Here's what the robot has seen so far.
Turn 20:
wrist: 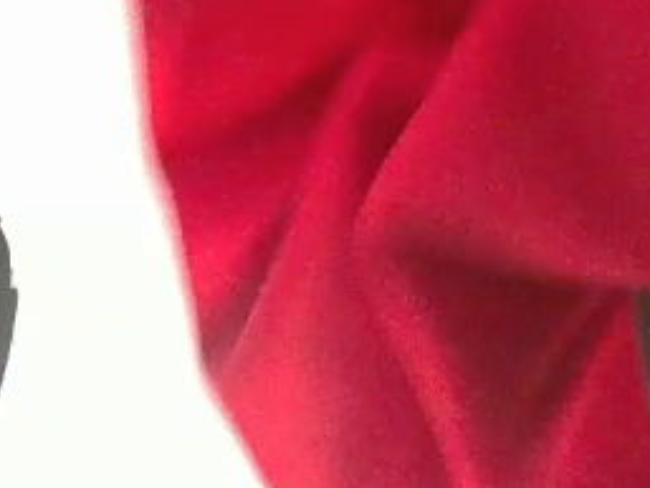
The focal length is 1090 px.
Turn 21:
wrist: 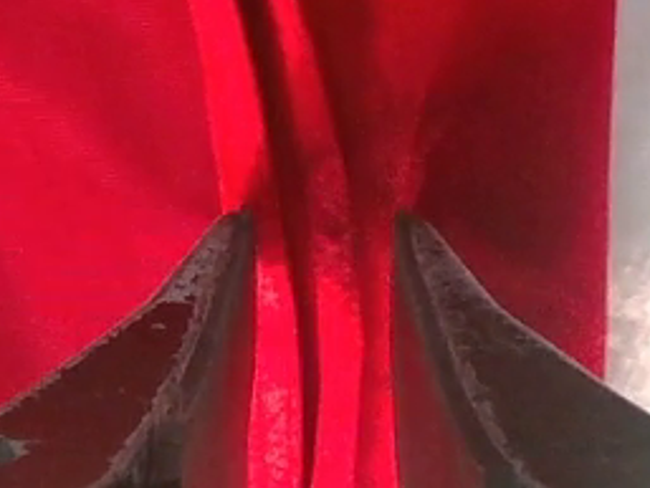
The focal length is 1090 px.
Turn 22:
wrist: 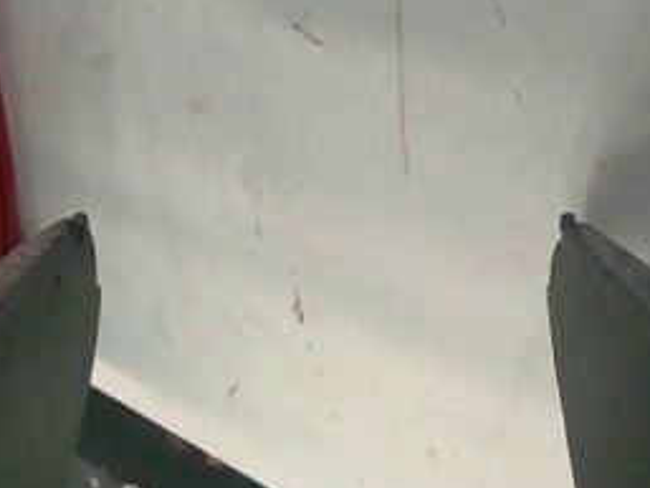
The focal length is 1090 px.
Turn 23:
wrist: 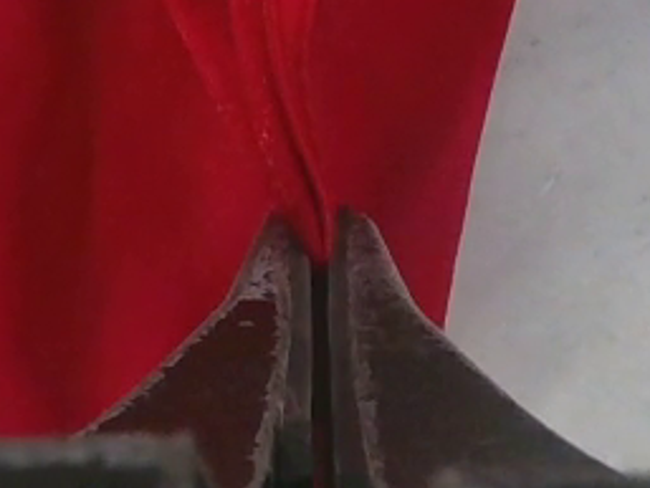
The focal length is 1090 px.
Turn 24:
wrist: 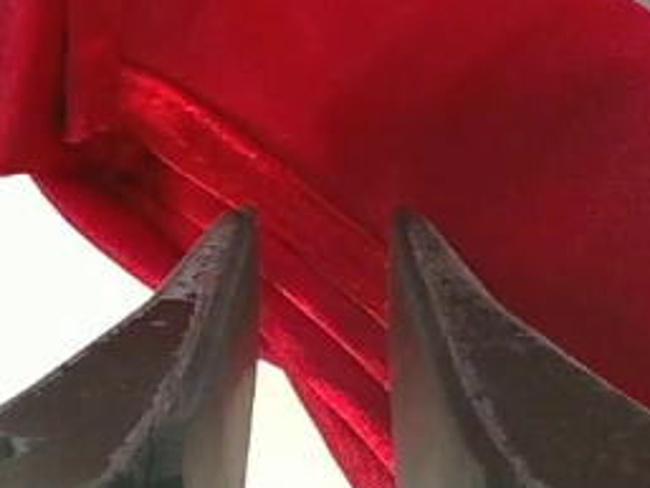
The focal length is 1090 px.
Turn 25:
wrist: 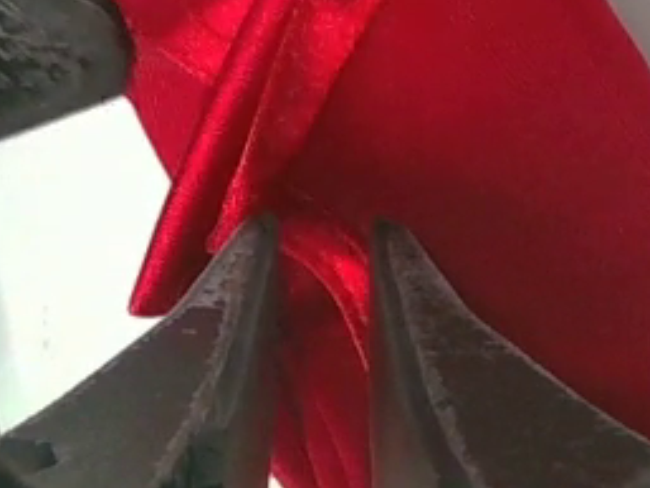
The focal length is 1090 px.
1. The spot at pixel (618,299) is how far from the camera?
I'd say 12.1 centimetres.
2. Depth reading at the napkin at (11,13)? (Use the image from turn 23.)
It's roughly 14.0 centimetres from the lens.
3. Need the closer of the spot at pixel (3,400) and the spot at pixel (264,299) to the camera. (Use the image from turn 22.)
Looks like the spot at pixel (3,400).
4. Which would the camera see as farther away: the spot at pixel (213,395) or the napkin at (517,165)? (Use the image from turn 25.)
The more distant is the napkin at (517,165).
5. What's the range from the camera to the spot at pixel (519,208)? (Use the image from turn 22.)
Its depth is about 16.0 centimetres.
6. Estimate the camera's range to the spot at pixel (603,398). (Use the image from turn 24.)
I'd say 8.9 centimetres.
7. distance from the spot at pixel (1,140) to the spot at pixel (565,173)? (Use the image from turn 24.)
Around 7.9 centimetres.
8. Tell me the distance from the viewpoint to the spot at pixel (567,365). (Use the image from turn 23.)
18.7 centimetres from the camera.
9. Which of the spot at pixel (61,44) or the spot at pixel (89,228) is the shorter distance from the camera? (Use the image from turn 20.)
The spot at pixel (61,44) is closer to the camera.
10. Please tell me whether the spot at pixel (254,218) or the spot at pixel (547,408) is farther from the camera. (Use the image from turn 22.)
The spot at pixel (254,218) is the more distant one.
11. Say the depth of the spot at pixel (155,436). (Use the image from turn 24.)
About 7.9 centimetres.
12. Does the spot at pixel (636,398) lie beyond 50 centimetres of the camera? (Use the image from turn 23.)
Nope
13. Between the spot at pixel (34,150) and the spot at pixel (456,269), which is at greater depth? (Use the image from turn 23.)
Farther: the spot at pixel (456,269)
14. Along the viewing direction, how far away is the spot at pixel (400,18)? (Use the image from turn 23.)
It's roughly 13.6 centimetres from the lens.
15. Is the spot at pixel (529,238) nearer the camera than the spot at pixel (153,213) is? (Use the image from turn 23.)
Nope
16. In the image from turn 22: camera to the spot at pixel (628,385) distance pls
Around 11.3 centimetres.
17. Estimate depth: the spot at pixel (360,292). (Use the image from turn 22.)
Roughly 19.4 centimetres.
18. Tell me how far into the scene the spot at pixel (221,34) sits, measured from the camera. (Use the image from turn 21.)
Close to 14.4 centimetres.
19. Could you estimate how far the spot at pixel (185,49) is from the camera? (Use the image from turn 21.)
It's roughly 14.9 centimetres from the lens.
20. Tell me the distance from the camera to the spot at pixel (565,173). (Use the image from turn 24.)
12.8 centimetres or so.
